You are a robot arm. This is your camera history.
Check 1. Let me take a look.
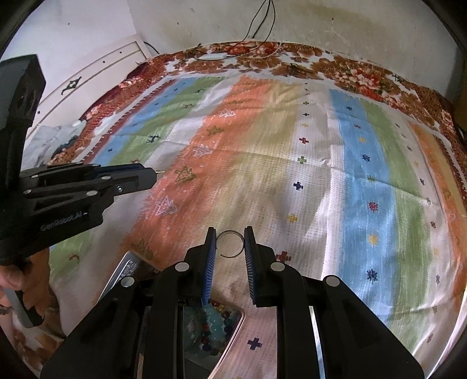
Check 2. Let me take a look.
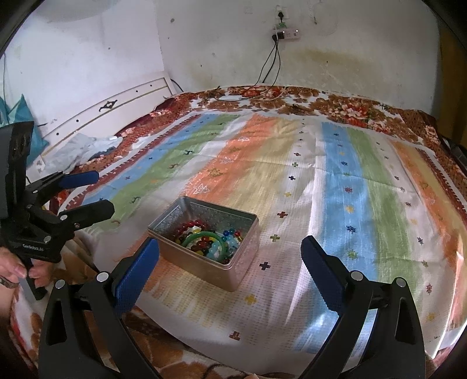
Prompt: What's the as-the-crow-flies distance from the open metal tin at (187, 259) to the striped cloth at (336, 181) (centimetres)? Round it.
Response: 37

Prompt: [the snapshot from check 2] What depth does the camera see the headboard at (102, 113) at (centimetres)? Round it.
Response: 81

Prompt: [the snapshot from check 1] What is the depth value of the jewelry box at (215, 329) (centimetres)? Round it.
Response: 16

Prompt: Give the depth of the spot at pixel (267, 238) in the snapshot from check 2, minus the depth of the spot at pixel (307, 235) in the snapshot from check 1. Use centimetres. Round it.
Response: 7

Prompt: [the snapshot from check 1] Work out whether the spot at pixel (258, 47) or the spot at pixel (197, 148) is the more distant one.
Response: spot at pixel (258, 47)

